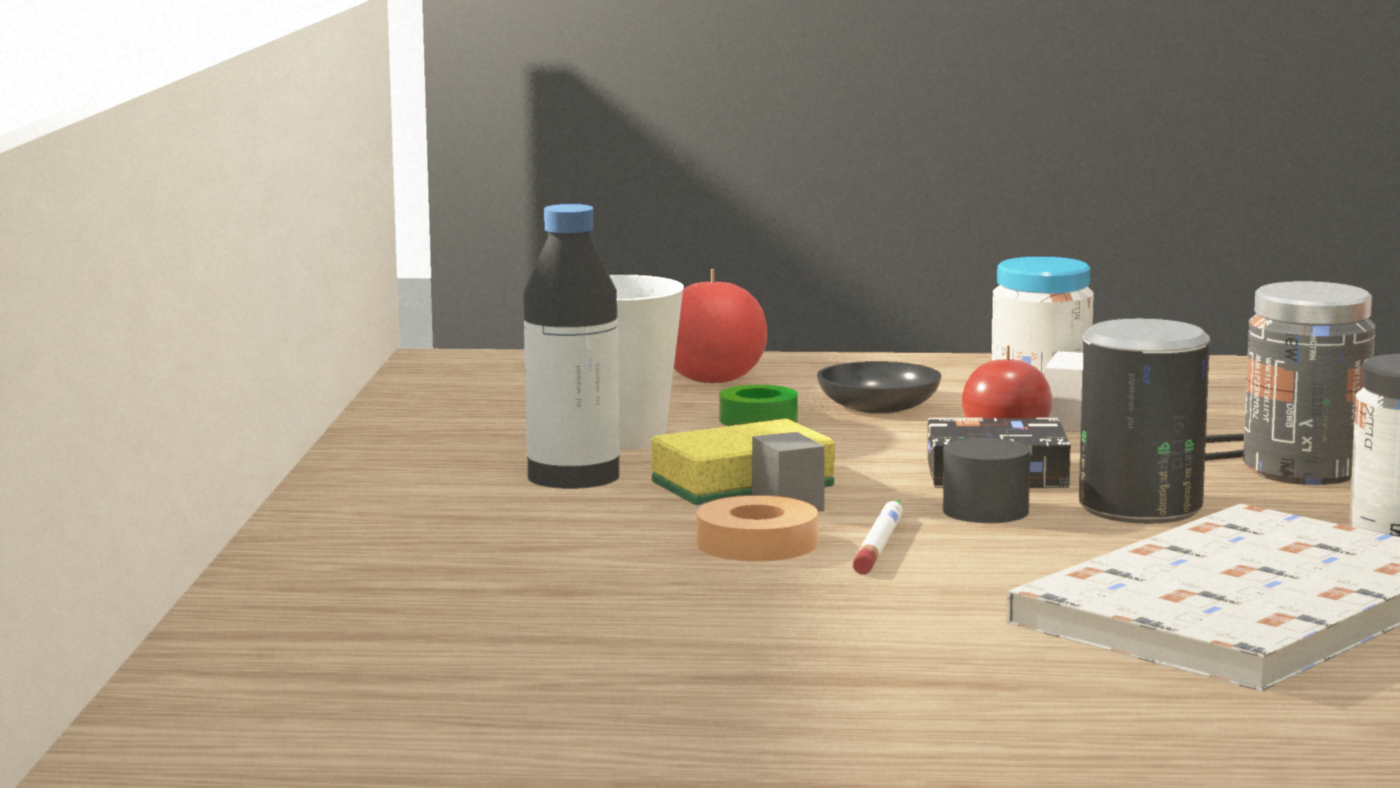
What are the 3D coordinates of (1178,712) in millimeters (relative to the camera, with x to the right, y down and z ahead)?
(225, 150, 1206)

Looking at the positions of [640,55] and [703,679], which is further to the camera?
[640,55]

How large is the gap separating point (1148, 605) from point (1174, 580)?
0.05 metres

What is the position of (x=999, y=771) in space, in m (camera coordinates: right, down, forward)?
(0.133, 0.167, 1.135)

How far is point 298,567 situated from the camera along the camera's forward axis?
56.68 inches

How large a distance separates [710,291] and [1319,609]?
2.159 feet

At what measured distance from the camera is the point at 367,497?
1.58 m

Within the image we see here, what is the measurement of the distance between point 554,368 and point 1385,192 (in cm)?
91.7

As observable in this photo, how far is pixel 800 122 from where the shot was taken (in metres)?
2.21

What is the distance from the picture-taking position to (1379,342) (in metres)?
2.21

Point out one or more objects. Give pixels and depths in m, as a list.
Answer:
- jar [1041,308]: 1.766 m
- sponge [720,460]: 1.558 m

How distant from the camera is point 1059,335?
5.810 ft

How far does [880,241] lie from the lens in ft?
7.30

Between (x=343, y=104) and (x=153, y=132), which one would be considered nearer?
(x=153, y=132)

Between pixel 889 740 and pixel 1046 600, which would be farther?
pixel 1046 600

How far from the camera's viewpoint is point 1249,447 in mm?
1613

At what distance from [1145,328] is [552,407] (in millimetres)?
365

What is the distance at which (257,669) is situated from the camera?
1.27 meters
